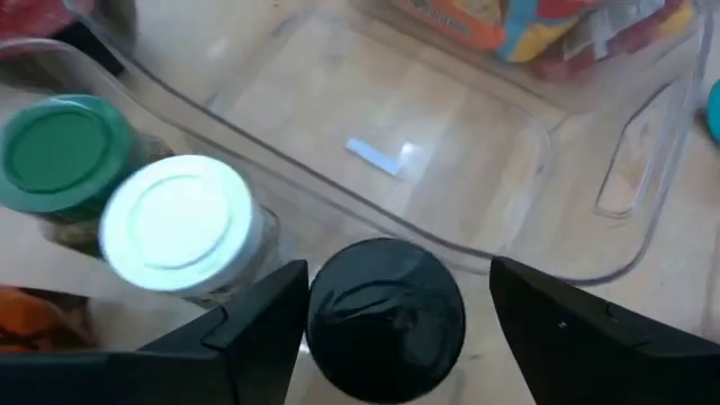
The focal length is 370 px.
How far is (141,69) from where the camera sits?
0.878 feet

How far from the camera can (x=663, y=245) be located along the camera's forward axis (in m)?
0.23

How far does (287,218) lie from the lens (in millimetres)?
229

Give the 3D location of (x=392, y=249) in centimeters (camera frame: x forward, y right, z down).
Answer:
(9.3, 0.7, 1.1)

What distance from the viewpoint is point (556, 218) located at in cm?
23.6

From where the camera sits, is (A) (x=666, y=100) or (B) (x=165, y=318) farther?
(A) (x=666, y=100)

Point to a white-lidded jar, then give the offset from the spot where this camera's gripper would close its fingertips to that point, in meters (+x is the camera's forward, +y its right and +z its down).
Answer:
(180, 228), offset (0.000, -0.065, -0.012)

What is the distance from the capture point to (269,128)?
253 mm

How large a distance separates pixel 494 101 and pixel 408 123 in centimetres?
6.8

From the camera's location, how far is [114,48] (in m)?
0.23

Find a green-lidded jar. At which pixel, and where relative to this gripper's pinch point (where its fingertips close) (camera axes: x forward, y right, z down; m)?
[64,156], offset (0.007, -0.106, -0.035)

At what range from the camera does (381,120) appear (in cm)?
25.8

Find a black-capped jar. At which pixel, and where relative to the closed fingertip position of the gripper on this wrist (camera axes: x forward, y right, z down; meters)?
(386, 318), offset (-0.023, -0.004, 0.008)

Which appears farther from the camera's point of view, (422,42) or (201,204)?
(422,42)

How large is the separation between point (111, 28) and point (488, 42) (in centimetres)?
24.7

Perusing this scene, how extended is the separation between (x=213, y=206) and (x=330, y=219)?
12.0 cm

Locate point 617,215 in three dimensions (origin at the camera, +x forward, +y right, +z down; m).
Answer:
(0.238, 0.168, 0.006)

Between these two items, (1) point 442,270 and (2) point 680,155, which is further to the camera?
(2) point 680,155

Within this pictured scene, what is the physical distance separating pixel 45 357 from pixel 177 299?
0.630 feet

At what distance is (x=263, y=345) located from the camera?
0.07m
